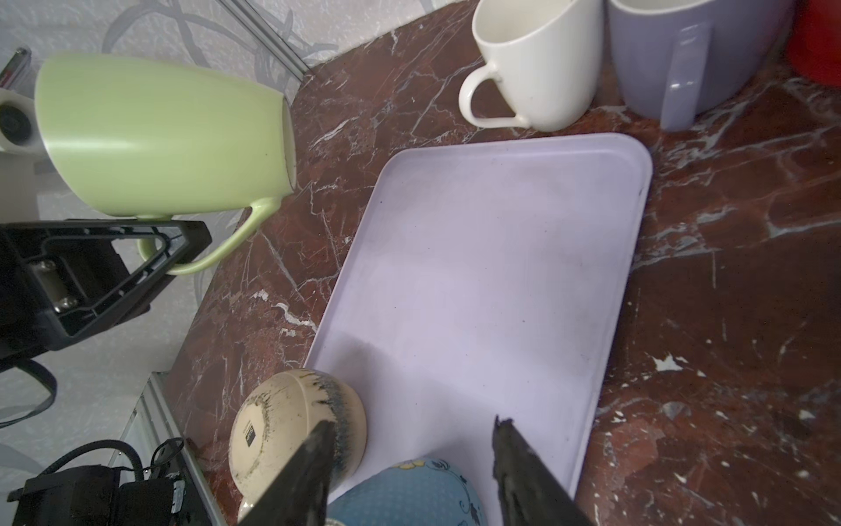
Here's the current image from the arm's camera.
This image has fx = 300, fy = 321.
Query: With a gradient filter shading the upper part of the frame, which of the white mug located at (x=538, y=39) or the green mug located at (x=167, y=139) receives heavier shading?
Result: The white mug.
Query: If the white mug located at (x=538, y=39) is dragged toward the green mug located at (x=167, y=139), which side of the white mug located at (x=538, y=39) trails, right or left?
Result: Right.
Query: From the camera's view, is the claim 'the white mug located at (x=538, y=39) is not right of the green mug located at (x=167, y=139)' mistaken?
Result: Yes.
